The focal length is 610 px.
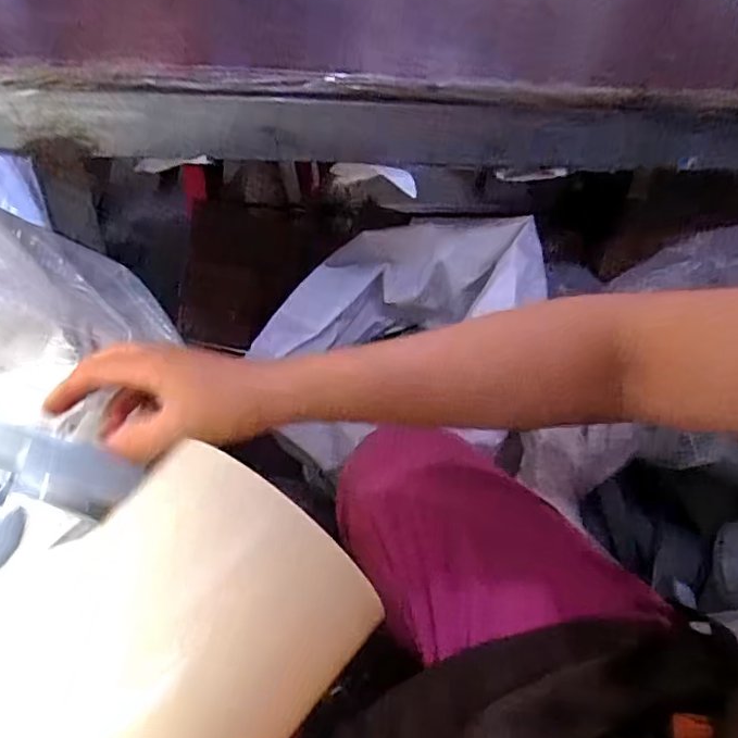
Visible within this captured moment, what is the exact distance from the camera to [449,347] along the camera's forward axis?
0.370 m

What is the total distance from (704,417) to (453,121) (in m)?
0.294

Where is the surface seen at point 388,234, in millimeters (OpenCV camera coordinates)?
(25, -161, 732)

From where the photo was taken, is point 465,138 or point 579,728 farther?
point 465,138

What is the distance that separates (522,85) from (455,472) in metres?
0.303

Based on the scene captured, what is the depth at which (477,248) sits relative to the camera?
671mm

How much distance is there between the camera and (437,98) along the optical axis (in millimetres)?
467

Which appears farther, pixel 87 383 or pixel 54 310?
pixel 54 310

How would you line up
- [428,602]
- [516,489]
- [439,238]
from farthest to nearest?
[439,238], [516,489], [428,602]

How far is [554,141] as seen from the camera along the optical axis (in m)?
0.489

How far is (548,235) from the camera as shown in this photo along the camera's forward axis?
1357 millimetres

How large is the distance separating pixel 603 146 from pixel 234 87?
0.295 metres

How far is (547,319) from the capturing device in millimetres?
361

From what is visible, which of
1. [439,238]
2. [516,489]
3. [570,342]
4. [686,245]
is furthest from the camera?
[439,238]

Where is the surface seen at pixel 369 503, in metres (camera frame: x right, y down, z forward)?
(0.001, 0.108, 0.477)

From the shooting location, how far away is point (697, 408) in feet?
1.060

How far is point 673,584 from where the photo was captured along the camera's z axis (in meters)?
0.622

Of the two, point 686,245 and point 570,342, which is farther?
point 686,245

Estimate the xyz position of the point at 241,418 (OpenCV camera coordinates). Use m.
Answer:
(-0.075, 0.031, 0.362)

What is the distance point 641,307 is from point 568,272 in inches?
16.45

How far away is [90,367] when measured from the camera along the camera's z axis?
375 mm

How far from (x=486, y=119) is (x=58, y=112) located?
12.43 inches

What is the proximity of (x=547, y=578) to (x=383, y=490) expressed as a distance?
137 millimetres
